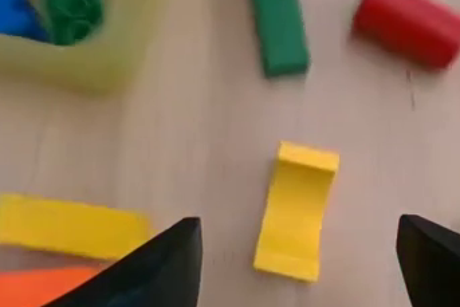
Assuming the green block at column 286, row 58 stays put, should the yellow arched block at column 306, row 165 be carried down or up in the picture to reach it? up
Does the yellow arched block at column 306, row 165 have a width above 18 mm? Yes
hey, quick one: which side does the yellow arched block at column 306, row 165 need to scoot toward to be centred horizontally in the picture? left
